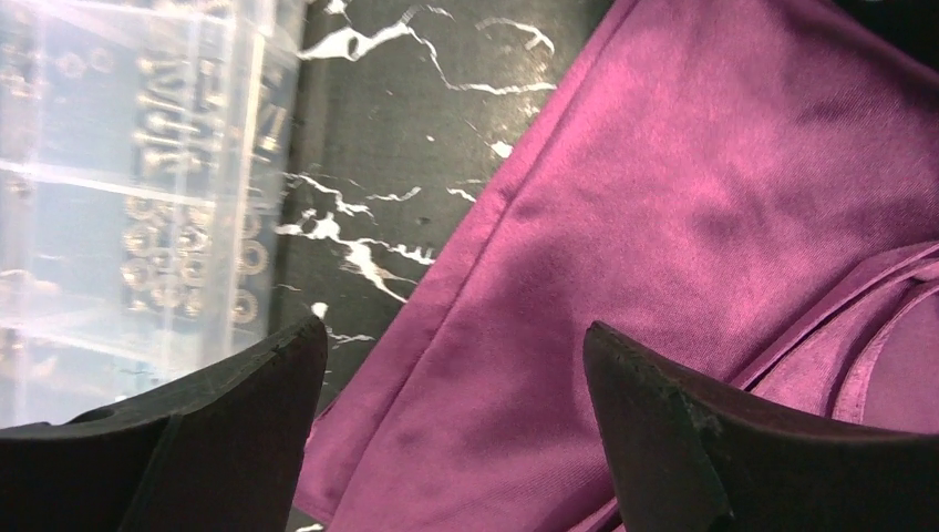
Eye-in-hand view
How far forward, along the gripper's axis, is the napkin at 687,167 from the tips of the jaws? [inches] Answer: 1.8 inches
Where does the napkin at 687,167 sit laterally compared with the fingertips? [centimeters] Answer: right by 7.7 centimeters
